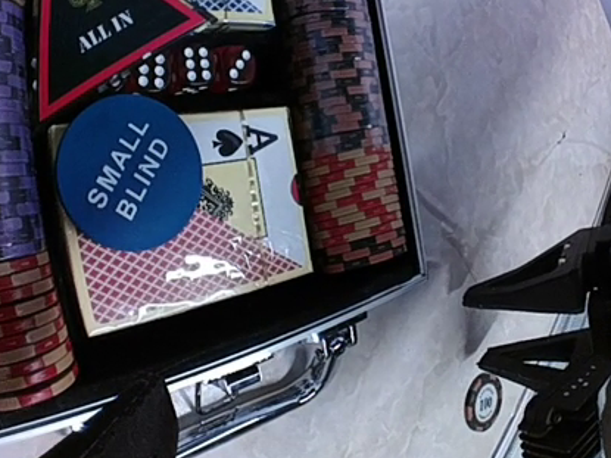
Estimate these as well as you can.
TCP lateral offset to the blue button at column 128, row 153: 77 mm left
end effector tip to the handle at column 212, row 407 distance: 118 mm
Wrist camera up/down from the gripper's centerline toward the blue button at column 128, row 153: up
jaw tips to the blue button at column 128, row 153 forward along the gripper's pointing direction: 68 mm
